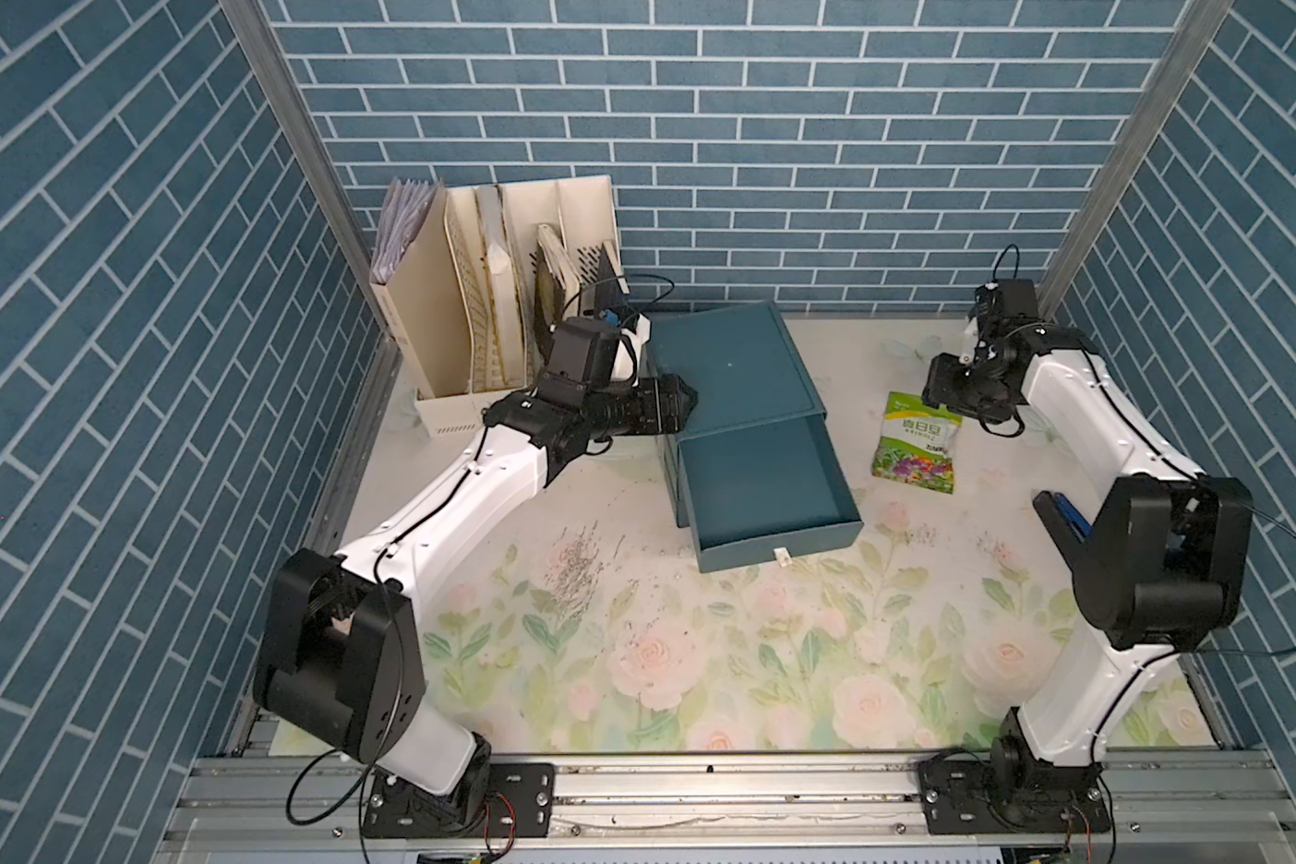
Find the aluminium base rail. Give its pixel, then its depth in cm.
(629, 838), 73.6 cm
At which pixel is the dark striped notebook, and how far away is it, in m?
(594, 262), 1.175 m
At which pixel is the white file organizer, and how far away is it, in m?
(463, 294), 1.041 m
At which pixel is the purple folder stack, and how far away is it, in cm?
(408, 203), 95.6 cm
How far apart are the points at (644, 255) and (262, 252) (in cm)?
56.1
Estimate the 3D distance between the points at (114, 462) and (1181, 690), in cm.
121.8
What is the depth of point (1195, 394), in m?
0.89
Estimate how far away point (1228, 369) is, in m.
0.84
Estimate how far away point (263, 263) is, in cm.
90.7
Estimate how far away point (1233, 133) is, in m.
0.83
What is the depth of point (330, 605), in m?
0.46
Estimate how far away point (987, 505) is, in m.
1.00
